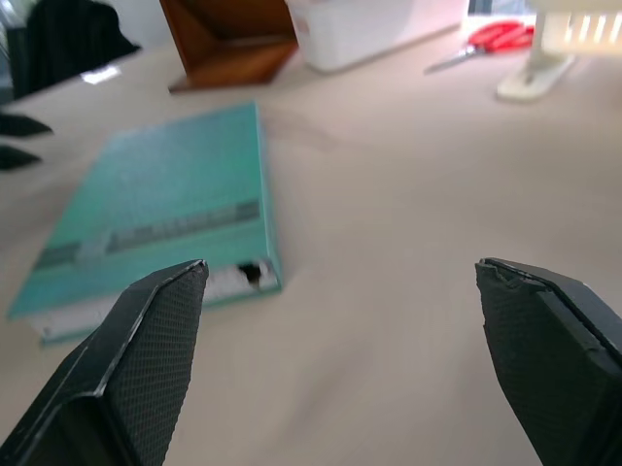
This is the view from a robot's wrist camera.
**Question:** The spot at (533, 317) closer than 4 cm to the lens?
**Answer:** Nope

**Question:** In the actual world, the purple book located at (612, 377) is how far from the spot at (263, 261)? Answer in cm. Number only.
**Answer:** Not in the image

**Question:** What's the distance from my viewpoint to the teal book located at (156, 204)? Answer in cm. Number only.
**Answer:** 26.8

